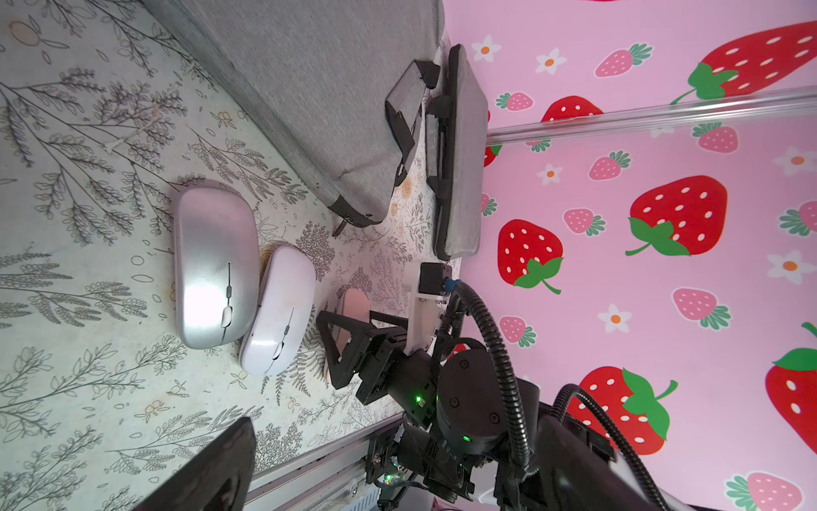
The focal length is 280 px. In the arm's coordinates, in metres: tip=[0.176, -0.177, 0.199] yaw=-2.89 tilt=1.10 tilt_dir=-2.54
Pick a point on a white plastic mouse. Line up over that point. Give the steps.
White plastic mouse: pixel (277, 310)
Where the gripper would land: (142, 324)
Offset right in the image ≈ 0.085 m
Offset up in the image ≈ -0.012 m (measured in the arm's xy plane; from this camera angle, the point appears above the landing spot)
Image right, in the arm's axes = (cos(yaw), sin(yaw)) = (cos(-2.89), sin(-2.89)) = (-0.969, -0.249)
Image up, in the arm's axes = (-sin(yaw), cos(yaw)) = (0.249, -0.969)
Move = offset right × image right + offset up × image up = 0.085 × (-0.969, -0.249) + (-0.012) × (0.249, -0.969) = (-0.085, -0.010) m
Goal = tip + move = (0.176, -0.177) + (-0.085, -0.010) = (0.091, -0.187) m
Distance to move = √((-0.085)² + (-0.010)²) = 0.086 m
Lined up before the move (within 0.02 m)? 0.086 ≥ 0.02, so no
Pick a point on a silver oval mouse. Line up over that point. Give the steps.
Silver oval mouse: pixel (215, 265)
Where the gripper would land: (142, 324)
Offset right in the image ≈ 0.035 m
Offset up in the image ≈ 0.032 m
Image right, in the arm's axes = (cos(yaw), sin(yaw)) = (cos(-2.89), sin(-2.89)) = (-0.969, -0.249)
Image up, in the arm's axes = (-sin(yaw), cos(yaw)) = (0.249, -0.969)
Move = offset right × image right + offset up × image up = 0.035 × (-0.969, -0.249) + 0.032 × (0.249, -0.969) = (-0.026, -0.040) m
Goal = tip + move = (0.176, -0.177) + (-0.026, -0.040) = (0.150, -0.217) m
Distance to move = √((-0.026)² + (-0.040)²) = 0.048 m
Lined up before the move (within 0.02 m)? 0.048 ≥ 0.02, so no
